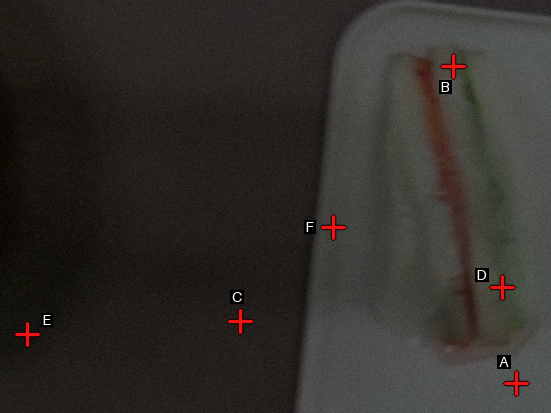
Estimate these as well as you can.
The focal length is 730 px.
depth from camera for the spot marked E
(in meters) About 0.452 metres.
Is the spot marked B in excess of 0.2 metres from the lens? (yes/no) Yes.
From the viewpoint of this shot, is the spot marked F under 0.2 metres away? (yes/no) No.
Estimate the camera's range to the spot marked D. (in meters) About 0.372 metres.
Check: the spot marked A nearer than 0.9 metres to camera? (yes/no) Yes.
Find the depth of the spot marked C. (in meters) About 0.422 metres.
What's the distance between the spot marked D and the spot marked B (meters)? About 0.116 metres.
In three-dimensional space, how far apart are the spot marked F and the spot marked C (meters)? About 0.081 metres.
